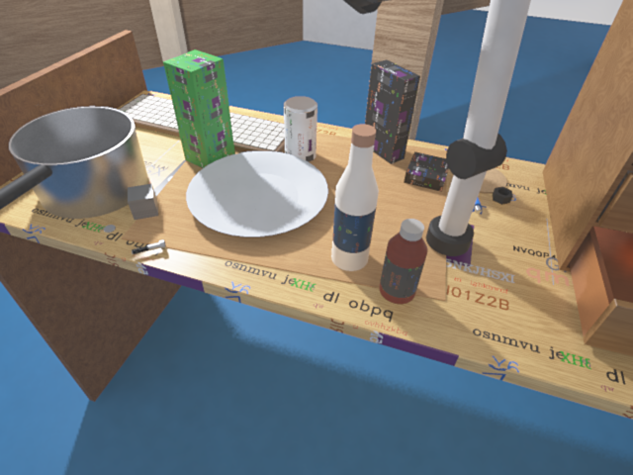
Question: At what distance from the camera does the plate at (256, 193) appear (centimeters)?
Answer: I'd say 80.0 cm.

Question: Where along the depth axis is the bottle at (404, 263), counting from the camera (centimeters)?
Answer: 56.2 cm or so.

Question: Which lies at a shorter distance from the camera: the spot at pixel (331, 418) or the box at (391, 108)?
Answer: The box at (391, 108) sits closer.

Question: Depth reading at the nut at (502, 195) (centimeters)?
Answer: Roughly 79.6 cm.

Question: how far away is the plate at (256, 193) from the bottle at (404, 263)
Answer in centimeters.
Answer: It comes to 35.2 cm.

